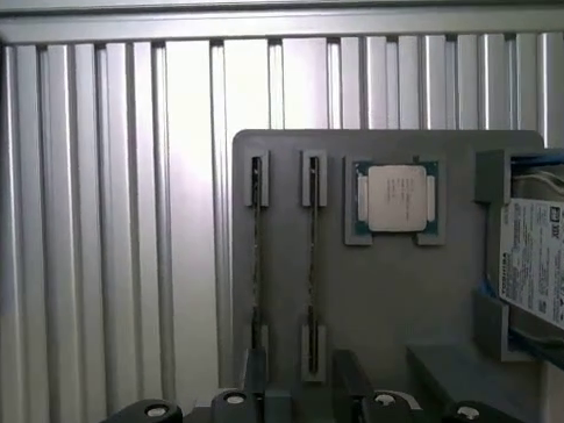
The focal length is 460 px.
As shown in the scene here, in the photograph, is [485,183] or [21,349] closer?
[485,183]

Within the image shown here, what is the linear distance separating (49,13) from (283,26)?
6.39 inches

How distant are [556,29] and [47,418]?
443 millimetres

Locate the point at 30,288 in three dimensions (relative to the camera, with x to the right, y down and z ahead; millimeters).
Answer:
(-175, 54, 312)

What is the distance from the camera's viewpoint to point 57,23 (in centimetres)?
30.1

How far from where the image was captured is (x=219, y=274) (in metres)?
0.32

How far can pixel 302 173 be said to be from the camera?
28.7cm

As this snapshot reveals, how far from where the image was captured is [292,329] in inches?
12.19

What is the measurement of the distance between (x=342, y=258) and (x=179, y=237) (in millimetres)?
112

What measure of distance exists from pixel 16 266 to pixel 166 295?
106 mm

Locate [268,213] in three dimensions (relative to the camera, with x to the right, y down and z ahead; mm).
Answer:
(-10, 1, 306)

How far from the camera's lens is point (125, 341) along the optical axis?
31.8 cm

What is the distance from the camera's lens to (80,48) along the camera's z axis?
30.3 centimetres

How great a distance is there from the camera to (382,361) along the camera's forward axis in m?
0.31

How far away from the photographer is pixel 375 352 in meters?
0.31

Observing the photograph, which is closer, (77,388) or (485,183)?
(485,183)

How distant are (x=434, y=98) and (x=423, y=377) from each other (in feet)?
0.60

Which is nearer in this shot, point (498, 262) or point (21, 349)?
point (498, 262)

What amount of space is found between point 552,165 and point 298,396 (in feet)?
0.69

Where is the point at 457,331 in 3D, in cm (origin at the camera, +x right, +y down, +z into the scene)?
(11.8, 8.1, 31.4)

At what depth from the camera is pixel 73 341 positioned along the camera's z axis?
1.036 ft
